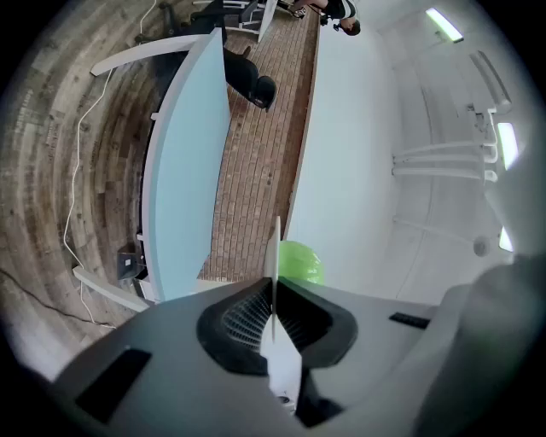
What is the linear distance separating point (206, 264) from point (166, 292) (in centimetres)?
85.6

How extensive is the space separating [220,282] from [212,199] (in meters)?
0.841

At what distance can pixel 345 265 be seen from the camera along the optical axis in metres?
1.360

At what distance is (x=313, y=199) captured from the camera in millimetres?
1083

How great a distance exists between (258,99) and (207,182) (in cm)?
66.1

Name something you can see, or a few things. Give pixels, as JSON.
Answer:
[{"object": "plate", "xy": [275, 256]}, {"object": "cabbage", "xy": [300, 260]}]

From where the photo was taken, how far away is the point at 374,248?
1.447 meters

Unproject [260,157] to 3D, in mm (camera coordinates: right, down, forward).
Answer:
(-104, -501, 1040)

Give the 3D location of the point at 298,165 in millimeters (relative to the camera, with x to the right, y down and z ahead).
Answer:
(222, -447, 1072)

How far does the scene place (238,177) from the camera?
103.0cm

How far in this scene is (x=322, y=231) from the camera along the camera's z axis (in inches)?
46.24

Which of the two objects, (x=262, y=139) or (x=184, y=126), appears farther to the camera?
(x=262, y=139)

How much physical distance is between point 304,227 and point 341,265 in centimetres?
75.1

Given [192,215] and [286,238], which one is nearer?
[192,215]

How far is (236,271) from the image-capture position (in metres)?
1.193

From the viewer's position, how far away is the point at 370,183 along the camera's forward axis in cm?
120.6

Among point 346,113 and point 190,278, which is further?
point 346,113

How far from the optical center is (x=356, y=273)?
1456mm
